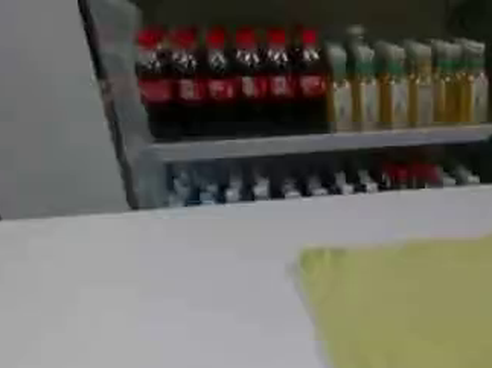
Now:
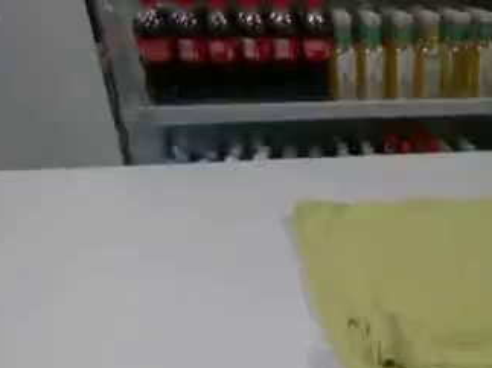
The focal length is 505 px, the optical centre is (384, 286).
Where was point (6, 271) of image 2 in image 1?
[23, 323]
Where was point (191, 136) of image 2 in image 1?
[192, 169]
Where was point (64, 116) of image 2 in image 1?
[67, 154]
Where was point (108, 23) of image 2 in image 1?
[111, 64]
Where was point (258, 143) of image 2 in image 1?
[258, 175]
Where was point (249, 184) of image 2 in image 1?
[253, 226]
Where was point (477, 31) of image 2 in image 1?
[468, 61]
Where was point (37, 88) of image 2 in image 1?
[41, 129]
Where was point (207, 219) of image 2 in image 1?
[214, 264]
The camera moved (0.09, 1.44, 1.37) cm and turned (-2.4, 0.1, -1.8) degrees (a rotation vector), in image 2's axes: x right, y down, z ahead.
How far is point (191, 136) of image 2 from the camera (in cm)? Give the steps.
In image 1: (192, 169)
Lens distortion: small
With the camera's turn undone = (192, 169) rotated by (2.4, -0.1, 1.8) degrees = (193, 140)
Parallax in y = 140 - 136 = 4 px, too small to triangulate
Depth by eye ~ 144.6 cm
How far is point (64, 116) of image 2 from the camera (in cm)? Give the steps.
In image 1: (67, 154)
Lens distortion: small
With the camera's turn undone = (67, 154) rotated by (2.4, -0.1, 1.8) degrees = (67, 121)
Parallax in y = 121 - 116 = 5 px, too small to triangulate
Depth by eye ~ 164.9 cm
